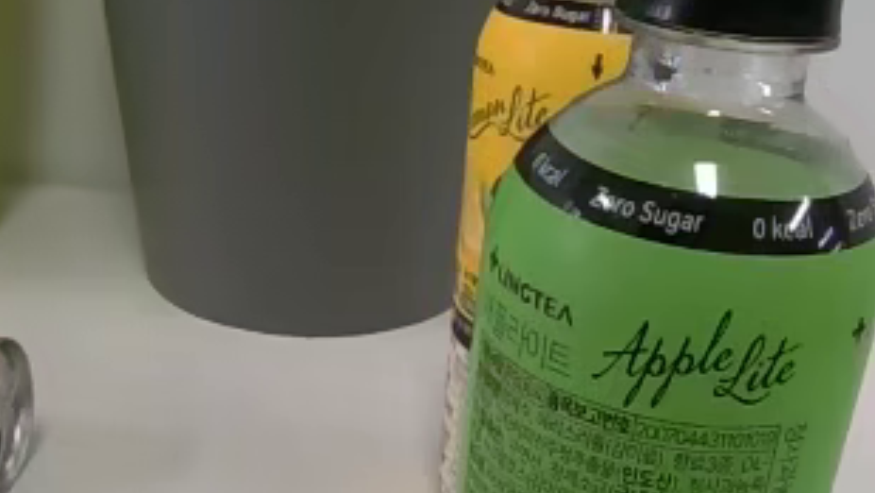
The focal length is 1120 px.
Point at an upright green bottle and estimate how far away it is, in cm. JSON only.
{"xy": [652, 477], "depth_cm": 16.0}
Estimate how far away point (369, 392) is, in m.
0.433
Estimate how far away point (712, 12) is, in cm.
14.9
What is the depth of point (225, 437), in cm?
39.5
